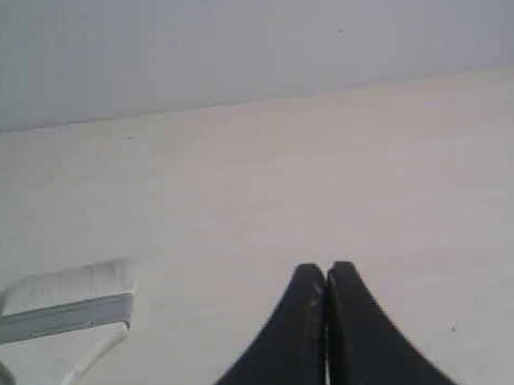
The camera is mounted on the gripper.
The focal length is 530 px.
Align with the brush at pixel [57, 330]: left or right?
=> Left for the brush at pixel [57, 330].
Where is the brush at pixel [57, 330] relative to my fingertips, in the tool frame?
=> Shift 18.7 cm to the left, 18.0 cm down and 21.9 cm forward.
